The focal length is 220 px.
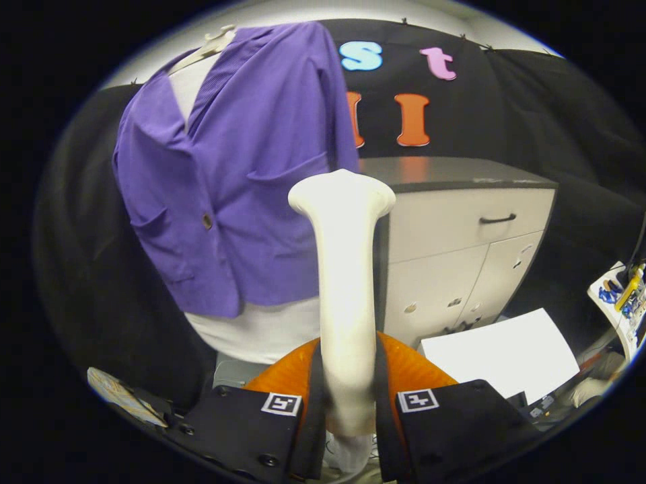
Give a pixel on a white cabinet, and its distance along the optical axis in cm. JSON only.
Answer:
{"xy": [460, 255], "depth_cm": 42.1}

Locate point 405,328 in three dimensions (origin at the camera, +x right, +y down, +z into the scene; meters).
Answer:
(0.237, 0.293, 0.570)

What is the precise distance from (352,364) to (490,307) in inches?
31.98

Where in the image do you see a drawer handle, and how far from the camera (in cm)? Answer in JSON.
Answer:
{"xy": [489, 221], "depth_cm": 36.5}

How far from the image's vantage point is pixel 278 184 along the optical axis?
0.289 metres

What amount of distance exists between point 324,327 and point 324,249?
54mm

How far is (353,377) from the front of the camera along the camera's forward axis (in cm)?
9.1

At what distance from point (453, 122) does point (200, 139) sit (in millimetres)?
1142

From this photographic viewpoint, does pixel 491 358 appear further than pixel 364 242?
Yes

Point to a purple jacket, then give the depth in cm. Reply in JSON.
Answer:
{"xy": [230, 181], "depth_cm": 29.2}

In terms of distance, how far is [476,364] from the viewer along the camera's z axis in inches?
17.03

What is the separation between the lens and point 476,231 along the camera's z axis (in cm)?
38.5

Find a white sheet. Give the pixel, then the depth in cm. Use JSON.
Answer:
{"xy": [500, 353], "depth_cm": 43.2}

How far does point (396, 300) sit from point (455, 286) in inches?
6.79

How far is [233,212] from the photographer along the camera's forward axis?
0.312 m

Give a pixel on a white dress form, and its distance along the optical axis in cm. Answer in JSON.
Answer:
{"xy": [261, 329], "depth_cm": 41.8}

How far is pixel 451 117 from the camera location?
0.809m

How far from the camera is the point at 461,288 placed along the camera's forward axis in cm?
49.6

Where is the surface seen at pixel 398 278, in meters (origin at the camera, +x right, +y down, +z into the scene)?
(0.157, 0.088, 0.438)

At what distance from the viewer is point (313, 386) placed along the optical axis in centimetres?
7.7

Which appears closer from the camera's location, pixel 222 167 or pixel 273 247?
pixel 222 167

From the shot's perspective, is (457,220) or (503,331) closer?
(457,220)

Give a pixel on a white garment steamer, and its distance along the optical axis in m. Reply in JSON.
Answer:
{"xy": [346, 269], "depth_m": 0.126}
